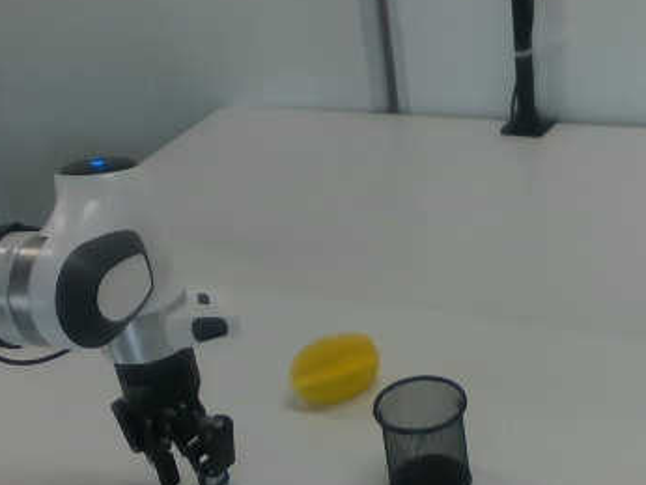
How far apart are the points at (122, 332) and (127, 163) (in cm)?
15.0
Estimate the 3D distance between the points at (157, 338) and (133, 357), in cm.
2.8
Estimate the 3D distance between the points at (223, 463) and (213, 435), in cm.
4.6
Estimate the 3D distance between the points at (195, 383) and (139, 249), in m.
0.170
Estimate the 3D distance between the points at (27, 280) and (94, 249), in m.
0.058
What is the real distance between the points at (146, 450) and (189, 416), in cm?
9.4
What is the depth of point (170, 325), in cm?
101.2
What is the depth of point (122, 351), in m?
1.015
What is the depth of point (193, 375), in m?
1.064
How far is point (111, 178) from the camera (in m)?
0.942
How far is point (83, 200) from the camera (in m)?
0.931
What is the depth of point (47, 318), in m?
0.895
